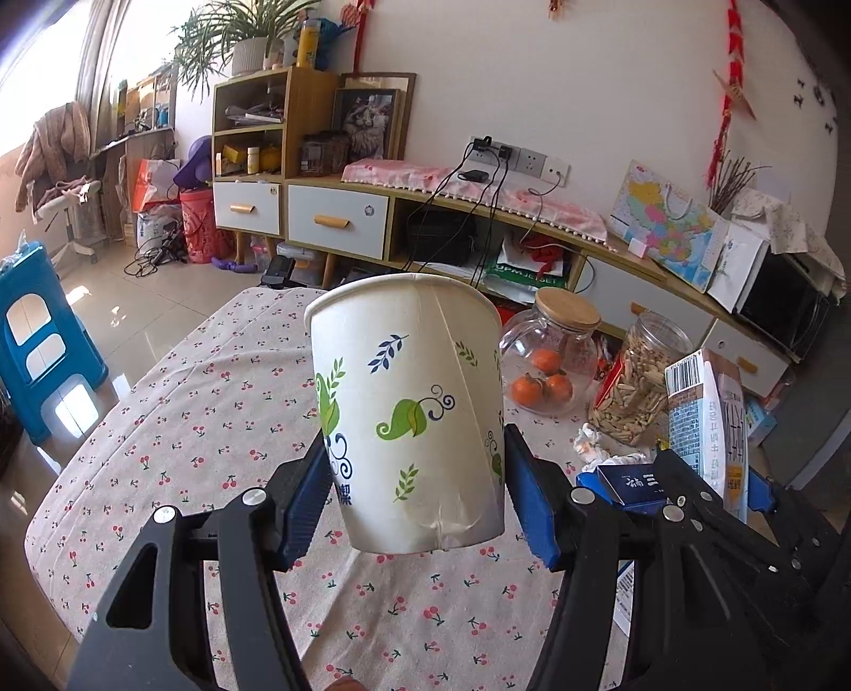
<question>How far apart are the wooden lid at (559,305) and the paper cup at (406,356) in real space, point to point? No need to be exact.</question>
<answer>315 mm</answer>
<question>gripper aperture needed for the paper cup at (406,356)? No need to be exact.</question>
<answer>58 mm</answer>
<question>Checking: how far is the wooden lid at (559,305) from my camera right now? No need to be exact.</question>
<answer>353 mm</answer>
<question>Work out how far the paper cup at (406,356) is from the camera's viewpoint. No need to be exact.</question>
<answer>91 mm</answer>
